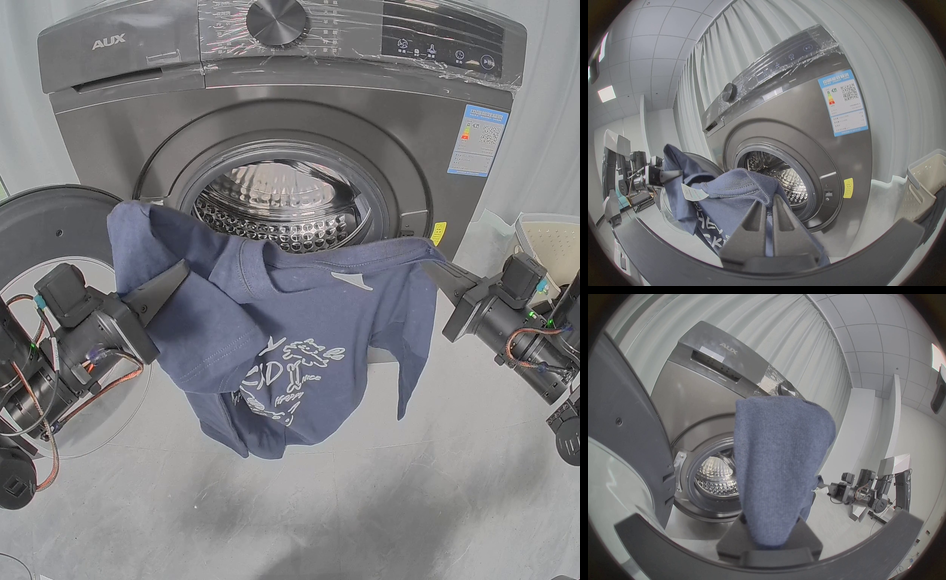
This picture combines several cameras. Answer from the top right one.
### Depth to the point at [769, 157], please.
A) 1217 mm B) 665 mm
B

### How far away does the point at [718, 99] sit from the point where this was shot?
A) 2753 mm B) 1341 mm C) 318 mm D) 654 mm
C

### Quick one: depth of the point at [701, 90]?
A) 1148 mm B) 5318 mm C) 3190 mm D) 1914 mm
A

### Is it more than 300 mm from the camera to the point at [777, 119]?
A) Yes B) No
B

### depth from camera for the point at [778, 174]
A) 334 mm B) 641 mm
B

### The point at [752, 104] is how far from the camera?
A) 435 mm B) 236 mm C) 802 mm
B

